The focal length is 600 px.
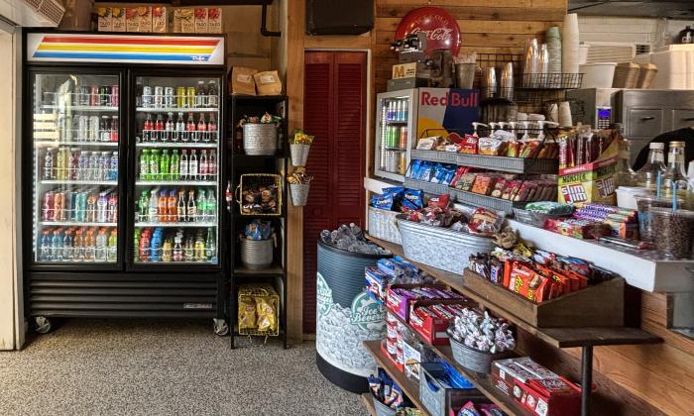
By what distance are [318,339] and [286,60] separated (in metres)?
2.17

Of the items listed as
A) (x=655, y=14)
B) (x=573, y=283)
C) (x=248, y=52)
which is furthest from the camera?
(x=655, y=14)

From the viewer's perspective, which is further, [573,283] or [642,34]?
[642,34]

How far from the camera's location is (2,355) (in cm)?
441

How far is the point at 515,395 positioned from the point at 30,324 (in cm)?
427

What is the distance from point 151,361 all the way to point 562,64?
389 cm

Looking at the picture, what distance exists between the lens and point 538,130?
8.68ft

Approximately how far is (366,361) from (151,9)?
3264 millimetres

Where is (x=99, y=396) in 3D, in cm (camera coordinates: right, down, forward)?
(-154, 118, 375)

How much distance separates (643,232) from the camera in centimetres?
182

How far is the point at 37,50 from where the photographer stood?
4.57 metres

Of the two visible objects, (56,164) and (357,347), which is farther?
(56,164)

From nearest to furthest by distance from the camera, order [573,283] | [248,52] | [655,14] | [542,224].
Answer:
1. [573,283]
2. [542,224]
3. [248,52]
4. [655,14]

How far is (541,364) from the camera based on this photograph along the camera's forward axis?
89.7 inches

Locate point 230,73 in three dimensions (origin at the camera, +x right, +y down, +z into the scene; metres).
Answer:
(-0.94, -1.08, 4.86)

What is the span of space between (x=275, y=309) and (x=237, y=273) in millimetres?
408

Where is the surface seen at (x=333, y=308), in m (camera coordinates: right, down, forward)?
(-0.09, 0.67, 3.98)

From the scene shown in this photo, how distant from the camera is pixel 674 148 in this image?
1.90 meters

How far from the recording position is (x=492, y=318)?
7.54ft

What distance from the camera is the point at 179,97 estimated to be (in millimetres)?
4859

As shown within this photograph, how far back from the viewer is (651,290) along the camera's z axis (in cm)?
161

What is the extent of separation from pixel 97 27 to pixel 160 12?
534 mm

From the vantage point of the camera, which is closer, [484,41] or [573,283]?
[573,283]
